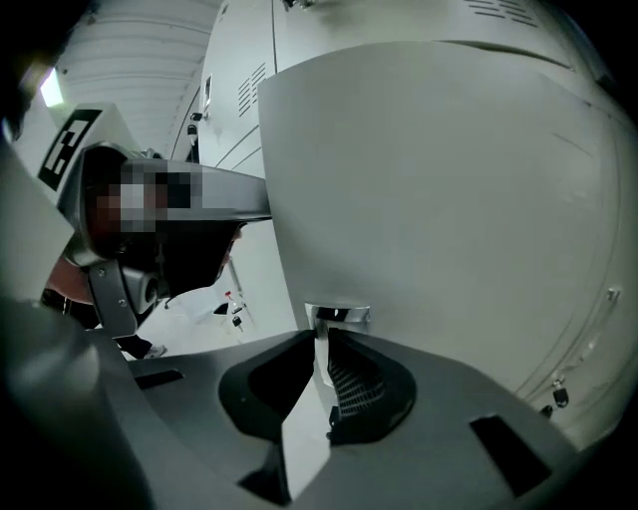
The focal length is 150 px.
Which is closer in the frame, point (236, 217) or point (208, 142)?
point (236, 217)

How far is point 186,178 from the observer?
0.199ft

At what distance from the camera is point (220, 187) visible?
72 mm

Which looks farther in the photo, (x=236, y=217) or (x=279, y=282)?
(x=279, y=282)

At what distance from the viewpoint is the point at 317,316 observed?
0.351 feet

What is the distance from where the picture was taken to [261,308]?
0.297 m

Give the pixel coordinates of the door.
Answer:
(438,199)

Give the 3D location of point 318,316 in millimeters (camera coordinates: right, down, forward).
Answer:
(-1, 45, 107)

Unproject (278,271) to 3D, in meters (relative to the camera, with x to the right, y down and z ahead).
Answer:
(-0.061, 0.023, 0.218)

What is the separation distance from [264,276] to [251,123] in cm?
23.0

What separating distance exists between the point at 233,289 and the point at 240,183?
353 millimetres

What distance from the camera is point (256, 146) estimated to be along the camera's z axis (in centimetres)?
15.6

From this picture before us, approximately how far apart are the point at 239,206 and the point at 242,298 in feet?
1.068

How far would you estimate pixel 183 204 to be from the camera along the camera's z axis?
2.41 inches

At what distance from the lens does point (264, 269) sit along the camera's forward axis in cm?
24.0

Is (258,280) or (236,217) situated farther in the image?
(258,280)

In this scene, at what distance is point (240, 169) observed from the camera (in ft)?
0.615

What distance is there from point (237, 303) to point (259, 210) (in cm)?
37.4
